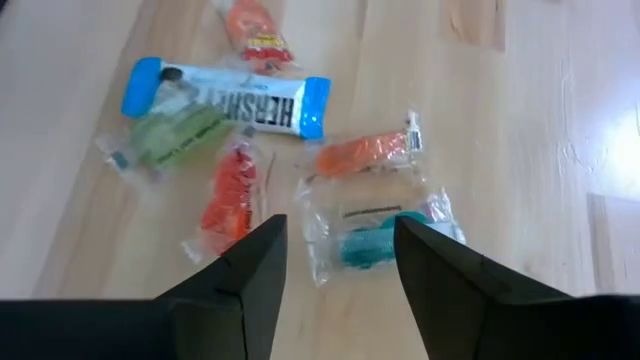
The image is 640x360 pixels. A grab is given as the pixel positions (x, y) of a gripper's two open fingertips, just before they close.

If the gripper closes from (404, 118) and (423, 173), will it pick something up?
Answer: No

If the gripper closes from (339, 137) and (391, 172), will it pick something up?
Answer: No

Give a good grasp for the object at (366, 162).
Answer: [[354, 122], [377, 189]]

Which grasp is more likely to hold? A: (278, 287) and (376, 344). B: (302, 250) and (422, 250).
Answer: B

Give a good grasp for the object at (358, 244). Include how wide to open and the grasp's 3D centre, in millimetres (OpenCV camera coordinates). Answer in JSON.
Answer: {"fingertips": [[293, 247], [431, 243]], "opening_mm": 64, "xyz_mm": [21, 31, 147]}

